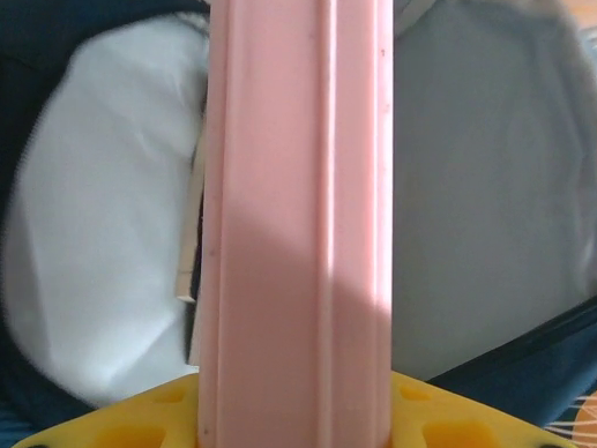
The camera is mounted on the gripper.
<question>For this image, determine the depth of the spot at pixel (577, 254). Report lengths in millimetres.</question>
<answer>221 mm.</answer>
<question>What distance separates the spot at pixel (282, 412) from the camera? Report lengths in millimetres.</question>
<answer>64 mm.</answer>
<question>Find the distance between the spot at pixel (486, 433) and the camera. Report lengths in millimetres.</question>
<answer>71 mm.</answer>
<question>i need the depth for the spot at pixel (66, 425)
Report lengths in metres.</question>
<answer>0.068 m.</answer>
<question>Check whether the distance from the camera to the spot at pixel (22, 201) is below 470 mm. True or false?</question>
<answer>True.</answer>
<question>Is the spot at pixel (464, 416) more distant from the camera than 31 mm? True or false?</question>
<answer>True.</answer>
